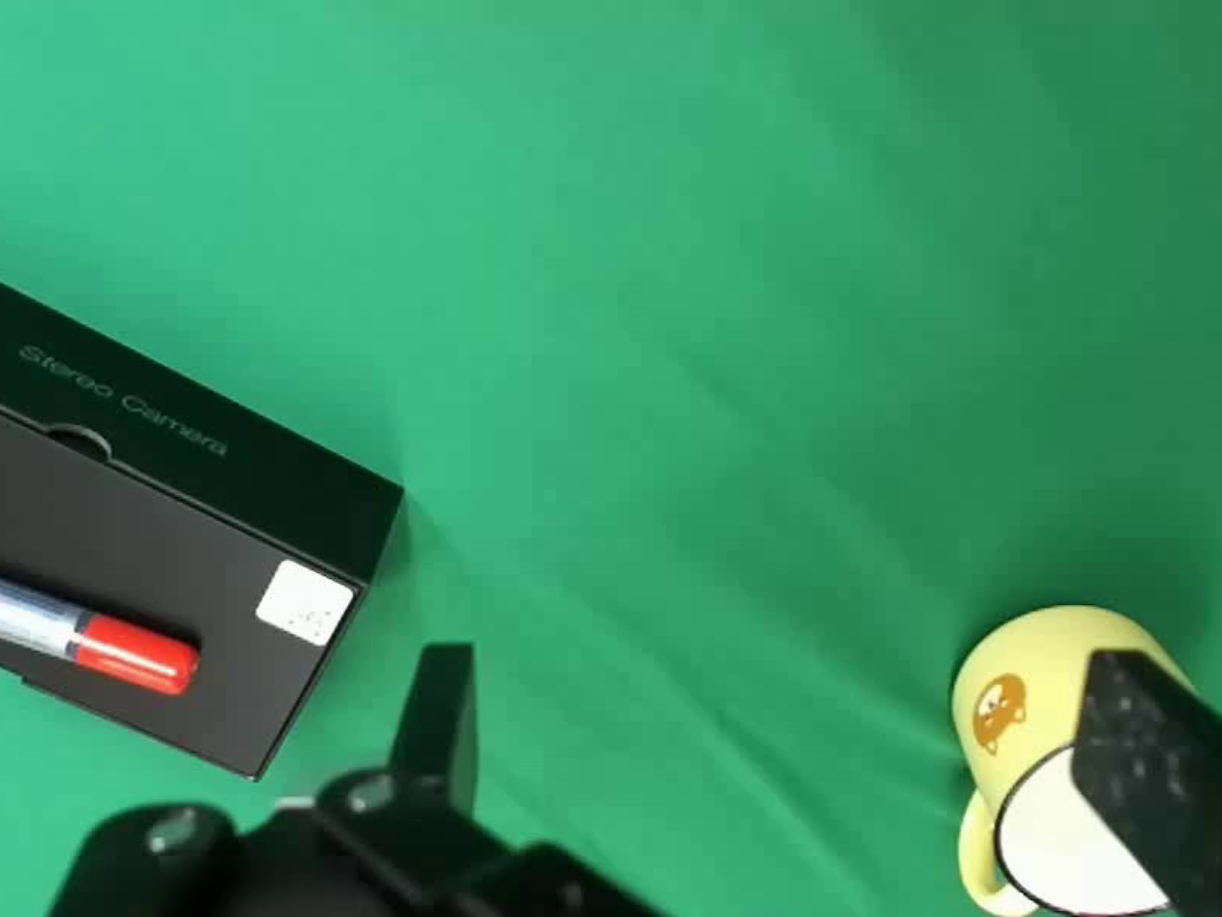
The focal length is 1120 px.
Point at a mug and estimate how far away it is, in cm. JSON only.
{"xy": [1057, 667], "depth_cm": 42.1}
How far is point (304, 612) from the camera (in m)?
0.38
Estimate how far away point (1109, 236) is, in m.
0.38
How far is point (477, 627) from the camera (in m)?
0.47
